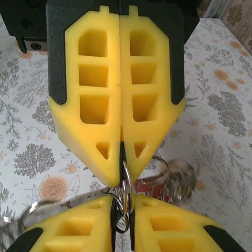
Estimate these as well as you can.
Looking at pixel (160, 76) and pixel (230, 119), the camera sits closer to pixel (160, 76).
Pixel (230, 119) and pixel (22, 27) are 45 centimetres apart.
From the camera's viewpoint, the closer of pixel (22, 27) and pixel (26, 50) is pixel (22, 27).
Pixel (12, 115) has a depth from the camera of 36 centimetres.
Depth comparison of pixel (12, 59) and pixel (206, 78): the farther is pixel (206, 78).
